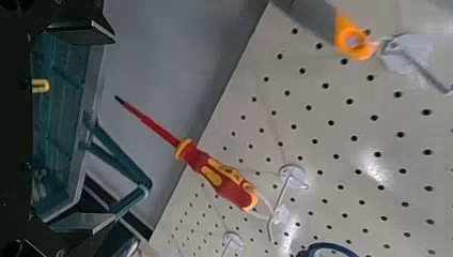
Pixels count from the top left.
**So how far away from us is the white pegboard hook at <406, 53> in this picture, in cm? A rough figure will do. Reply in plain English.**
Roughly 20 cm.

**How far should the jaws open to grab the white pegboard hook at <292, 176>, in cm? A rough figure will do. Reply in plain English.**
My estimate is 3 cm.

